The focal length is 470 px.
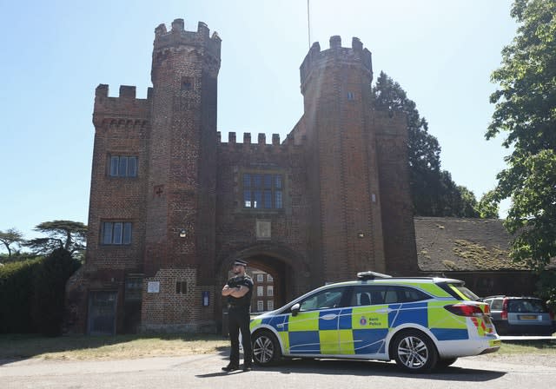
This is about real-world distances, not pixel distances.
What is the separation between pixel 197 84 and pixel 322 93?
5.72 meters

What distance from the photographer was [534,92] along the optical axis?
17.3 metres

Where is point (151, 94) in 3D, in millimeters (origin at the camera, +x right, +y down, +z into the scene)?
(-5983, -4749, 22203)

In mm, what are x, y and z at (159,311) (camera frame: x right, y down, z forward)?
(-4625, 4558, 18297)

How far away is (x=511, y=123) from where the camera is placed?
18453 millimetres

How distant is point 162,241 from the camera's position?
18.9 metres

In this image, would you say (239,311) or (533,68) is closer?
(239,311)

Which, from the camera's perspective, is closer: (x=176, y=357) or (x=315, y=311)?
(x=315, y=311)

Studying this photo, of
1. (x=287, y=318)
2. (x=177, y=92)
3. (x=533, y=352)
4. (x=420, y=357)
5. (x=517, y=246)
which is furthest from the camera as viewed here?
(x=177, y=92)

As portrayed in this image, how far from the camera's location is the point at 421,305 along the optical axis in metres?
7.35

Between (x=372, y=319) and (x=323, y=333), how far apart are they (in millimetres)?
913

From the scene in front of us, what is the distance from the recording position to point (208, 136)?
20750 mm

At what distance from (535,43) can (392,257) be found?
35.7ft

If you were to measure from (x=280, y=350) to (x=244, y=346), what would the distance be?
843 mm

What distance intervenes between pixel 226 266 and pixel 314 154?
651 centimetres

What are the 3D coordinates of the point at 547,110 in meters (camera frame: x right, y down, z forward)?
(9.87, -3.07, 17.16)

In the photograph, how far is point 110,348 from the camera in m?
13.2

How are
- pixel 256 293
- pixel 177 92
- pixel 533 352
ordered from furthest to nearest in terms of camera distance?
1. pixel 256 293
2. pixel 177 92
3. pixel 533 352

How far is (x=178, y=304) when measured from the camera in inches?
725

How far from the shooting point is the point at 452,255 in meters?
25.3

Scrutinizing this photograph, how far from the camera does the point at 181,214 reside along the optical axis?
19203mm

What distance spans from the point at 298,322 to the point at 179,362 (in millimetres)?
2899

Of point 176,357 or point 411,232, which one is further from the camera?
point 411,232
